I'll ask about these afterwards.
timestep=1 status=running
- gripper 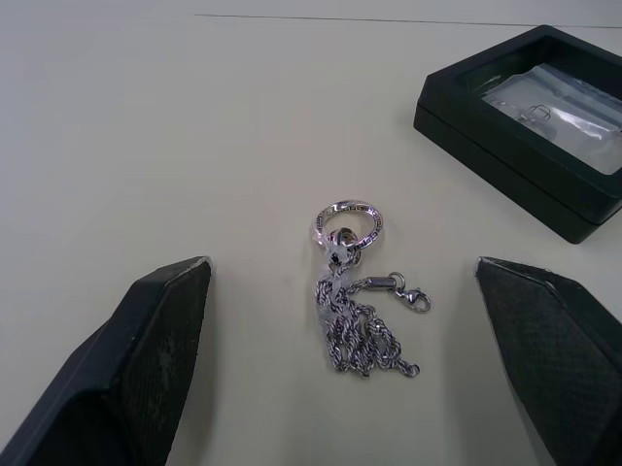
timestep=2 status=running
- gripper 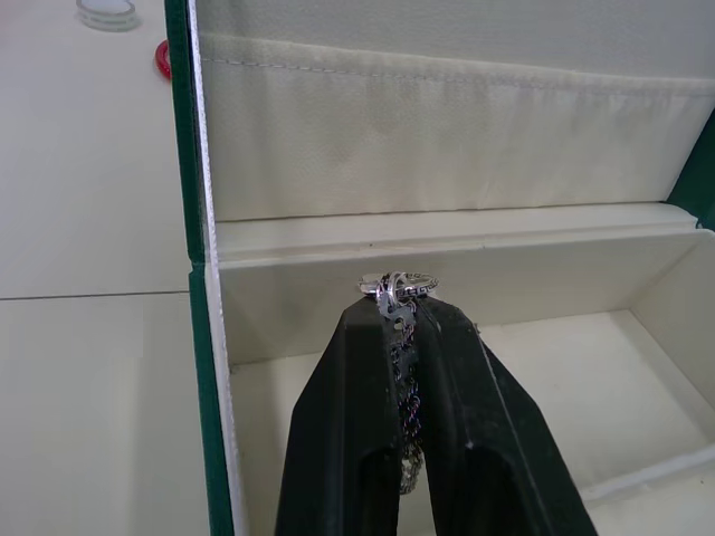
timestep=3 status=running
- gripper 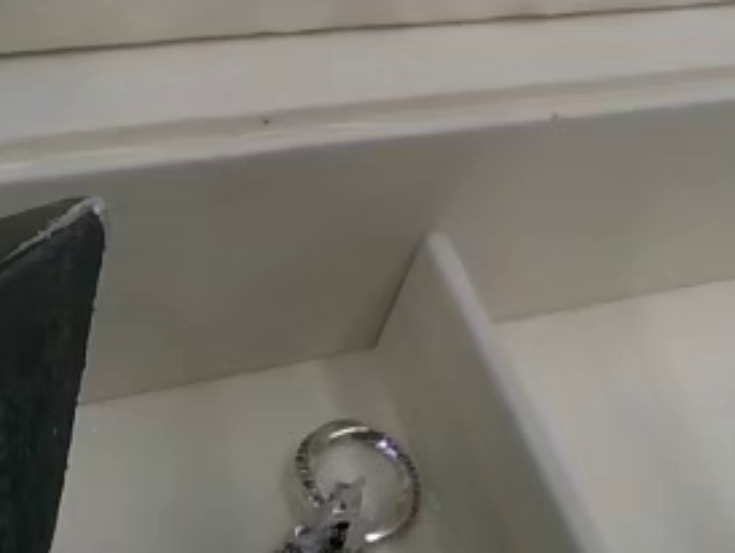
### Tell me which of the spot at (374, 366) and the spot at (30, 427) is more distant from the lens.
the spot at (374, 366)

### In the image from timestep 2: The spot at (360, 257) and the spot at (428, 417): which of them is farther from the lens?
the spot at (360, 257)

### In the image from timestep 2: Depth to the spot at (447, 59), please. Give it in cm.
13.9 cm

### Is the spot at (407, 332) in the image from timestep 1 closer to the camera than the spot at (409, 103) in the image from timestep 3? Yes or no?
yes

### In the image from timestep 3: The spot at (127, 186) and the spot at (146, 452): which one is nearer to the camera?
the spot at (127, 186)

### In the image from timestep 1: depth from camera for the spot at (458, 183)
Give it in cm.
12.5 cm

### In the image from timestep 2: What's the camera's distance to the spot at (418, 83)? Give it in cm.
13.9 cm

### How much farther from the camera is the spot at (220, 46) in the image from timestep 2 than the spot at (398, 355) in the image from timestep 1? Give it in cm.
2.7 cm

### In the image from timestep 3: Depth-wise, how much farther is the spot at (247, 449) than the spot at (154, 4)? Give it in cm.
2.7 cm

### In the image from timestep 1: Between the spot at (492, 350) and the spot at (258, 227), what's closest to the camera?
the spot at (492, 350)

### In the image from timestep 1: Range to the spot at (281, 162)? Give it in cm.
13.0 cm

